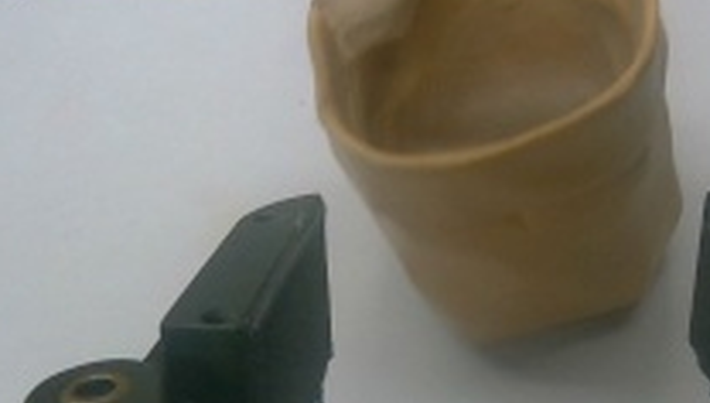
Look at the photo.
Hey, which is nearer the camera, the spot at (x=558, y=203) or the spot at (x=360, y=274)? The spot at (x=558, y=203).
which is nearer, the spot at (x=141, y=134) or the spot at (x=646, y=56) The spot at (x=646, y=56).
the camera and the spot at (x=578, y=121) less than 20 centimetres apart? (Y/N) Y.
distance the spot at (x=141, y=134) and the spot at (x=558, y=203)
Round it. ~18 centimetres.
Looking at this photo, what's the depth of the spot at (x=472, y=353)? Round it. ~18 centimetres.
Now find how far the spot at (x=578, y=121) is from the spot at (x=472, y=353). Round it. ~8 centimetres.
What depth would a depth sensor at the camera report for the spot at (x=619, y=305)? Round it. ~17 centimetres.
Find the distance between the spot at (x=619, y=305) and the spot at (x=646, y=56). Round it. ~7 centimetres.
